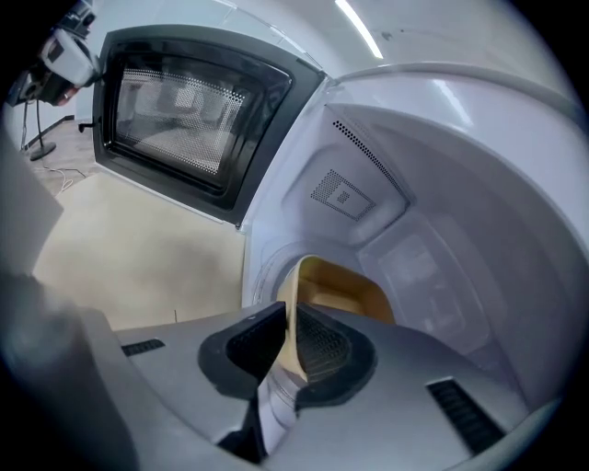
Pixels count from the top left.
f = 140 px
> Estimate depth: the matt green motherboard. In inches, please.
I'd need a view that shows the matt green motherboard, and this one doesn't.
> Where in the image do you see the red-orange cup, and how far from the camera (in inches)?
I'd need a view that shows the red-orange cup, and this one doesn't.
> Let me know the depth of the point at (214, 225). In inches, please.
8.8 in.
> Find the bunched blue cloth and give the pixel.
No bunched blue cloth in view, so I can't say.
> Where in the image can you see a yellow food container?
(342, 286)
